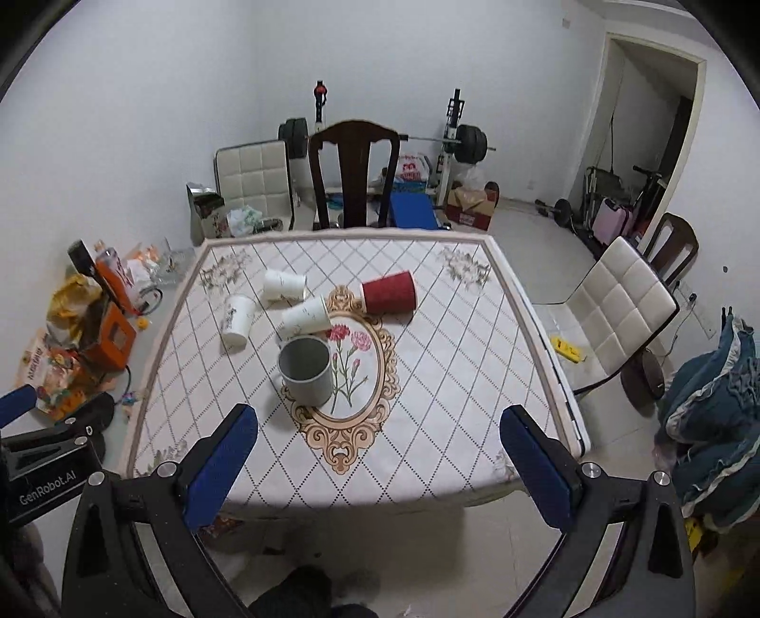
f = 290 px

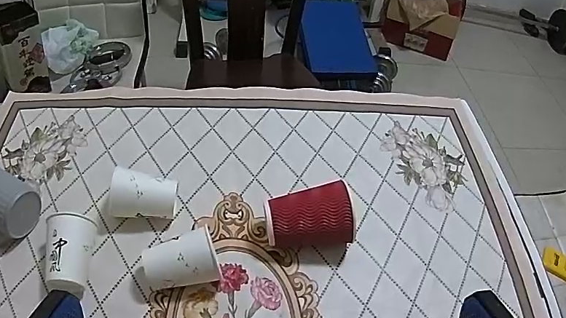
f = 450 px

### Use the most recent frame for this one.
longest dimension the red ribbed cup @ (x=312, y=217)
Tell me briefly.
Around 11.2 cm, longest side.

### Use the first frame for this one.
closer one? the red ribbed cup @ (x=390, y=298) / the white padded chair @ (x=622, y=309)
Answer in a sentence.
The nearer one is the red ribbed cup.

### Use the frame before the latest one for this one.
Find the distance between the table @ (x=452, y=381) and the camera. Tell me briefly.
About 52.3 cm.

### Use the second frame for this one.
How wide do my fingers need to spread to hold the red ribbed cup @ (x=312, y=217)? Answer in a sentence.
I'd estimate 7.7 cm.

